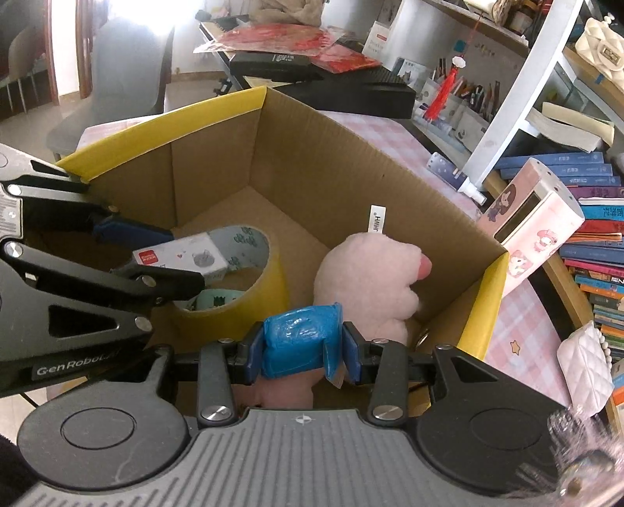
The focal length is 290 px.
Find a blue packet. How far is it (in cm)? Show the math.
Position in the image: (304, 338)
Opposite edges: (302, 308), (302, 371)
Apparent size = 371 - 308 = 63 px
True size ≈ 2.9 cm
Depth = focal length * true size / apparent size = 290 * 2.9 / 63 = 13.3 cm
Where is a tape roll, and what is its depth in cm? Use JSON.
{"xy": [245, 247], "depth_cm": 21.6}
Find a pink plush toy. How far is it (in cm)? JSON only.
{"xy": [369, 273], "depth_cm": 18.8}
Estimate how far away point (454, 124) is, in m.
0.573
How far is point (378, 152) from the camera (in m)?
0.193
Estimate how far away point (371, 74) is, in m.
0.530
